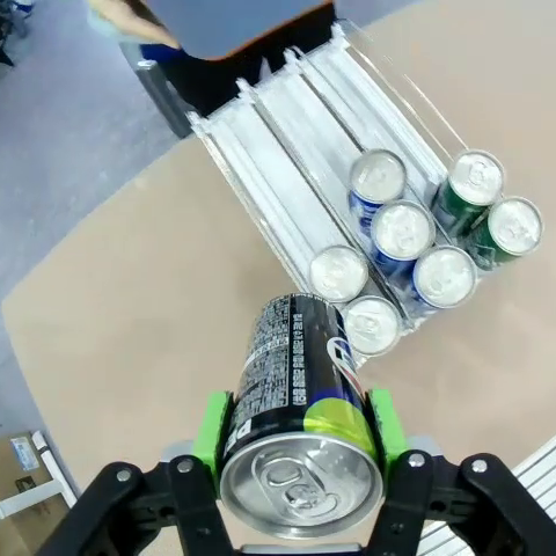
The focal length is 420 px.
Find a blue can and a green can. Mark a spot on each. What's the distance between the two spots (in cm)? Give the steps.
Blue can: at (378, 170), depth ≈ 34.9 cm
Green can: at (510, 234), depth ≈ 32.1 cm
Offset across the image ≈ 12.4 cm
Depth offset = 34.9 − 32.1 = 2.8 cm
Total distance = √(offset across the image² + depth offset²) = √(12.4² + 2.8²) = 12.7 cm
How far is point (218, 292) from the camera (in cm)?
50.4
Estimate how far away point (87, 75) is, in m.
1.686
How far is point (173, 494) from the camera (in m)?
0.091
